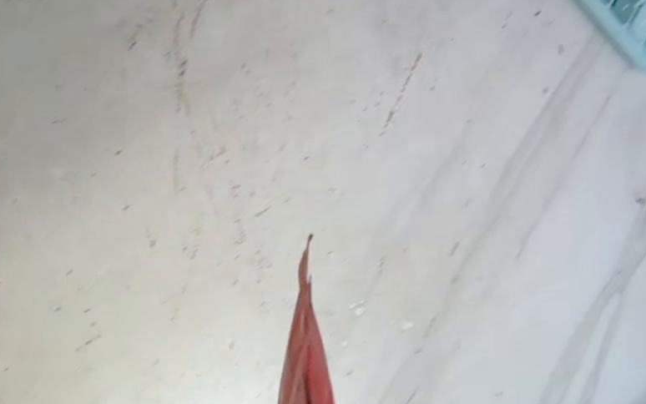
[request] Estimate, in the real 3D scene, the distance from point (284, 249) to point (289, 191). (Unit: centimeters) Answer in a sentence.
[reply] The distance of point (284, 249) from point (289, 191) is about 3.0 cm.
[request] Tell me the distance from the camera to the red tea bag at (305, 356). (Unit: centimeters) Answer in a sentence.
[reply] The distance from the camera to the red tea bag at (305, 356) is 11.3 cm.
[request] How much extra depth does point (500, 134) have over point (284, 249) (centimeters)? Answer in a sentence.
[reply] The camera's distance to point (500, 134) is greater than its distance to point (284, 249) by 6.5 cm.
[request] Depth to point (189, 216), please. (Unit: centimeters) Answer in a sentence.
[reply] The estimated depth of point (189, 216) from the camera is 28.2 cm.
[request] I'd like to know which is nearer the camera: point (239, 20) or point (638, 108). Answer in a sentence.
[reply] Depth-wise, of point (239, 20) and point (638, 108), the nearer is point (239, 20).
[request] Does the gap between the lens and point (118, 397) exceed 10 cm? Write 1 for yes and 0 for no.
[reply] 1
[request] Can you tell how far point (289, 191) is from the camera (centimeters)? Answer in a sentence.
[reply] The distance between the lens and point (289, 191) is 30.5 cm.
